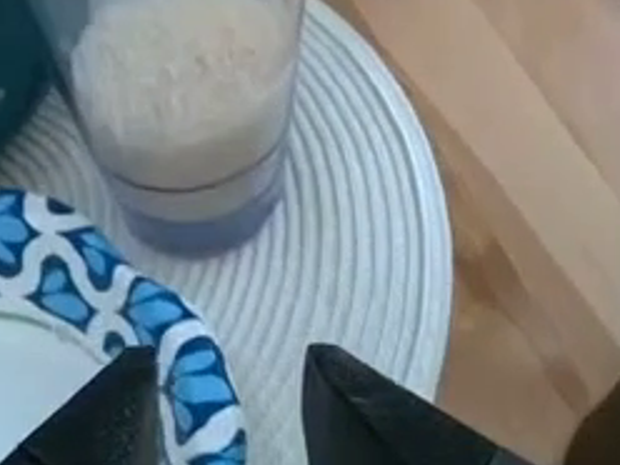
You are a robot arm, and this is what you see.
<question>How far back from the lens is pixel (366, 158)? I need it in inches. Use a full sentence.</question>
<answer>Along the camera's viewing axis, pixel (366, 158) is 11.9 inches out.</answer>
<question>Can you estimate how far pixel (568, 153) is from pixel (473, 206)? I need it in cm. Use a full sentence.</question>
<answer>The Euclidean distance from pixel (473, 206) to pixel (568, 153) measures 4.1 centimeters.</answer>
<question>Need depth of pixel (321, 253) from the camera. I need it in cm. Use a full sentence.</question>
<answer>The range from the camera to pixel (321, 253) is 28.0 centimeters.</answer>
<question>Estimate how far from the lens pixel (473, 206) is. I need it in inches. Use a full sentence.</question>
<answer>Relative to the camera, pixel (473, 206) sits at a depth of 11.6 inches.</answer>
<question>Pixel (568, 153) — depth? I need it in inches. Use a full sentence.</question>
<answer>The distance between the lens and pixel (568, 153) is 12.1 inches.</answer>
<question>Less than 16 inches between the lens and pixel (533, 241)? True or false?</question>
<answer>true</answer>
